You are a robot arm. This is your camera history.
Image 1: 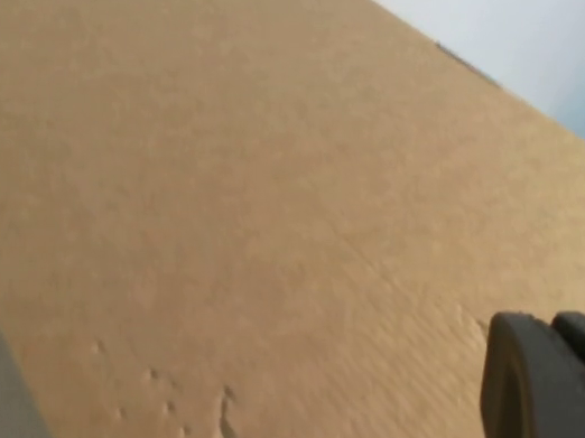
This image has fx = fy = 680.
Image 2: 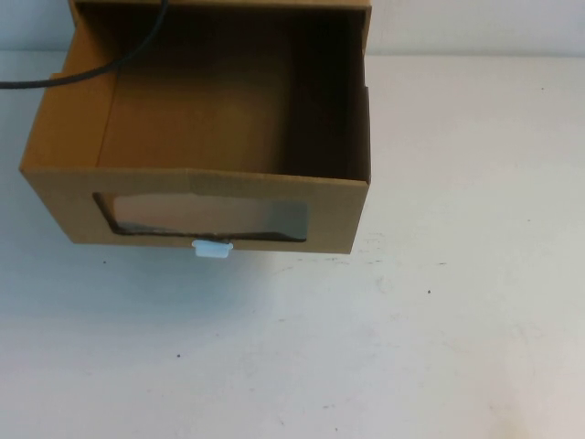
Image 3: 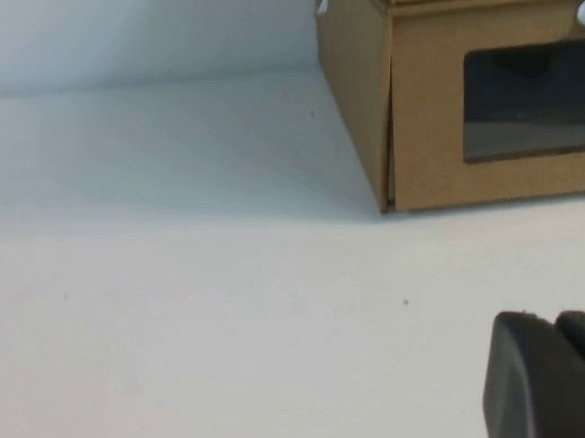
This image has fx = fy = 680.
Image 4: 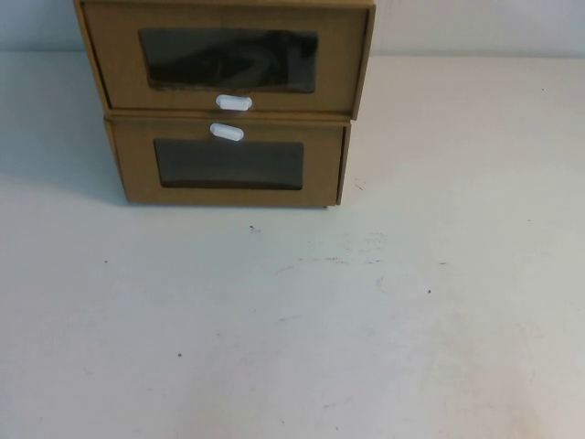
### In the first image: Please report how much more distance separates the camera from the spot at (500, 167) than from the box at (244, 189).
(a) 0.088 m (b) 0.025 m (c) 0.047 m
(c)

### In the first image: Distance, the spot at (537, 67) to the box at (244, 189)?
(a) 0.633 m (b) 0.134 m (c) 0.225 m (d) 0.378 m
(a)

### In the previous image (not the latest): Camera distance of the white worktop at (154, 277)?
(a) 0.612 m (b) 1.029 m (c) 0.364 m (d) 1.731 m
(c)

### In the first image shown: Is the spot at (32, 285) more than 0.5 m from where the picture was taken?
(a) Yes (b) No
(b)

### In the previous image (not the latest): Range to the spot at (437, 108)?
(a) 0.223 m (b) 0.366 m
(b)

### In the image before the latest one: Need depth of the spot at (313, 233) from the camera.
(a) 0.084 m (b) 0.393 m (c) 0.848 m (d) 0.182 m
(b)

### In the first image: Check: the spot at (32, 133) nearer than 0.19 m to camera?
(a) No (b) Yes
(a)

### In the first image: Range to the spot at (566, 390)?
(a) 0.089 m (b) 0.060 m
(a)

